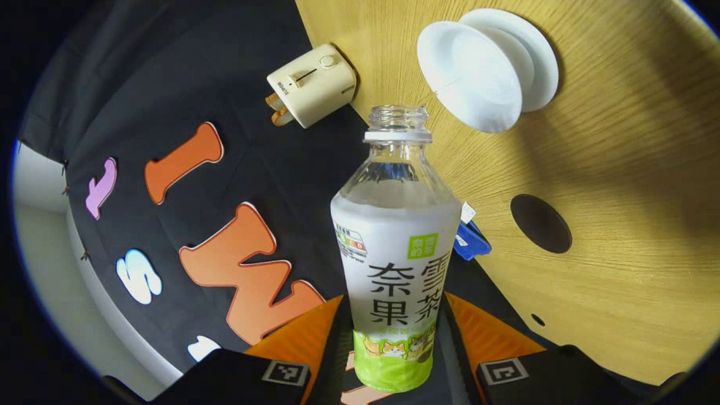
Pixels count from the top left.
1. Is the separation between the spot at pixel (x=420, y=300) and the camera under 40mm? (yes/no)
no
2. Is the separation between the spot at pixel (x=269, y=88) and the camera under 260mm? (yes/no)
no
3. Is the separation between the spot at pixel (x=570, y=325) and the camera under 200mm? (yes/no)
no
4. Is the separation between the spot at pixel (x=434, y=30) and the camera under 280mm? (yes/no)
yes
